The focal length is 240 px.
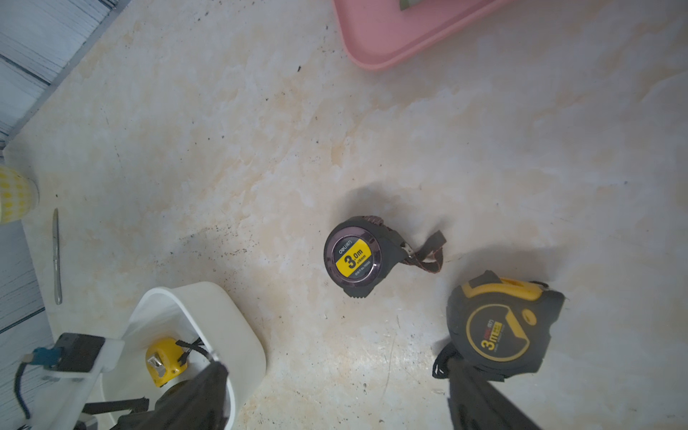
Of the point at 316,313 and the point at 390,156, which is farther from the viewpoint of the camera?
the point at 316,313

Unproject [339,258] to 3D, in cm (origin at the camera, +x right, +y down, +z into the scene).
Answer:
(0.0, 2.4, 20.2)

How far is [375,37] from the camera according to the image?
0.202 metres

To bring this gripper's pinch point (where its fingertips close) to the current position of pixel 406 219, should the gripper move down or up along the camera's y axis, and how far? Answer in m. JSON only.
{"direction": "up", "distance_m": 0.058}

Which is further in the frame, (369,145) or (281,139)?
(281,139)

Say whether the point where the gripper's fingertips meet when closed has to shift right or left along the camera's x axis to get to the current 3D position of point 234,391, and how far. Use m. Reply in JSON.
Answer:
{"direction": "left", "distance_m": 0.101}

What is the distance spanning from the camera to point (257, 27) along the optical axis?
24.8cm

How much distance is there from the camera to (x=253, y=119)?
0.861 feet

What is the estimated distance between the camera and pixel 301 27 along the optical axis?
230 millimetres

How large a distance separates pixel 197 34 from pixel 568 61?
35.4 cm

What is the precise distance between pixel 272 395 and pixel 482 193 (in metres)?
0.311

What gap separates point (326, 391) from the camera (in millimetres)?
266

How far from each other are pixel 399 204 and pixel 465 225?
0.055 meters

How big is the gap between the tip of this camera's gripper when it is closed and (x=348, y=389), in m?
0.193

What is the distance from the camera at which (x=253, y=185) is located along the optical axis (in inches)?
10.74

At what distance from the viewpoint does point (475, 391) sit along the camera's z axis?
7.3cm

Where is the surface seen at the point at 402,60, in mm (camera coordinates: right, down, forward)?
(51, -125, 192)

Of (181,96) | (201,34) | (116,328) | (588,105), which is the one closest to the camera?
(588,105)

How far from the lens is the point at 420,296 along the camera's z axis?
0.216 m

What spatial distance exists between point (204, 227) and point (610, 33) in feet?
1.294

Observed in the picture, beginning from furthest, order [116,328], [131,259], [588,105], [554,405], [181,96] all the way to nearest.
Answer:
[116,328], [131,259], [181,96], [554,405], [588,105]

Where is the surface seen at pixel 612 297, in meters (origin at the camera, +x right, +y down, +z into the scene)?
(0.188, 0.044, 0.166)

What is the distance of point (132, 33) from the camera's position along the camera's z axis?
0.321 m

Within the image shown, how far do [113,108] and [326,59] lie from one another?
348 mm

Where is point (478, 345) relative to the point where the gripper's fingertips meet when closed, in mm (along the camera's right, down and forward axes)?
(98, 26, 75)

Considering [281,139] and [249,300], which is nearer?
[281,139]

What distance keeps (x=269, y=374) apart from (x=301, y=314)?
0.095m
